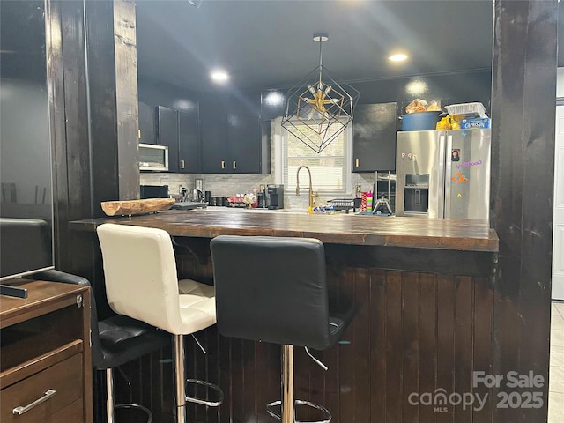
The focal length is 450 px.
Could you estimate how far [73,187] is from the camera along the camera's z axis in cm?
215

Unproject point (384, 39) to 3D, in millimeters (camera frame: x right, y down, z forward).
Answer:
(869, -1458, 3799)

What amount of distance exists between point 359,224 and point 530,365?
828mm

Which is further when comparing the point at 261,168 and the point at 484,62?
the point at 261,168

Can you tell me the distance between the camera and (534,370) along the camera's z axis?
5.36 feet

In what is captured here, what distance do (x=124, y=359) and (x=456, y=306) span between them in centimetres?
132

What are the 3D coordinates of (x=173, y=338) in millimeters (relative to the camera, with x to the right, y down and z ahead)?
(-451, 528, 1862)

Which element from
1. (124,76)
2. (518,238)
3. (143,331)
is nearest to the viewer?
(518,238)

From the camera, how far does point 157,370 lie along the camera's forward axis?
91.7 inches

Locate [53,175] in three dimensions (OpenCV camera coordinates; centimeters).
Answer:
(-104, -16, 205)

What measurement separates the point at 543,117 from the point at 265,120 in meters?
4.47

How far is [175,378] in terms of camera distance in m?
1.87

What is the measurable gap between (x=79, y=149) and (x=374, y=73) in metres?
3.69

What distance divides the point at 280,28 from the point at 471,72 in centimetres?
237

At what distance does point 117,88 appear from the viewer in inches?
89.7

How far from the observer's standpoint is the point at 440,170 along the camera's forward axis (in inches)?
174

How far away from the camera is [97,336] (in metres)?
1.65

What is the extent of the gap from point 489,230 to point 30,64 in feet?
5.70

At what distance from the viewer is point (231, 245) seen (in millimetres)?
1566

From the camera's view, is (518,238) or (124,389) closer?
(518,238)

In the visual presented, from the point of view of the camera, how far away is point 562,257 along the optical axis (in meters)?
4.96

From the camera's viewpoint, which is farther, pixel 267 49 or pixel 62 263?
pixel 267 49

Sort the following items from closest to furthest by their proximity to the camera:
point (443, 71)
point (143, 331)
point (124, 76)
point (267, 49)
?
point (143, 331)
point (124, 76)
point (267, 49)
point (443, 71)
